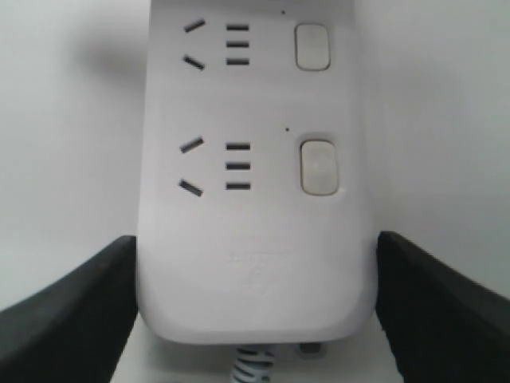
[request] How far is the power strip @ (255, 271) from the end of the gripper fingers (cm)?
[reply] approx 2.0 centimeters
